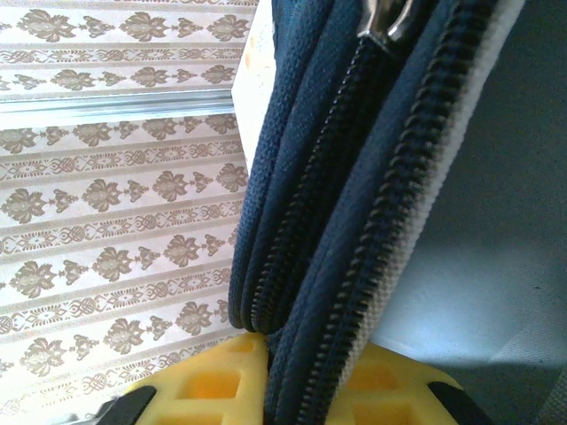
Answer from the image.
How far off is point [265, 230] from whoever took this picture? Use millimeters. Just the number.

72

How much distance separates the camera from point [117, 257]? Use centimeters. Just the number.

68.2

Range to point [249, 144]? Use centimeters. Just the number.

66.6

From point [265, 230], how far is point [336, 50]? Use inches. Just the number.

1.5

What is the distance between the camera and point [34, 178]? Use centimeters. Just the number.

66.4

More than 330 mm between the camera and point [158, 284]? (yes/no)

yes

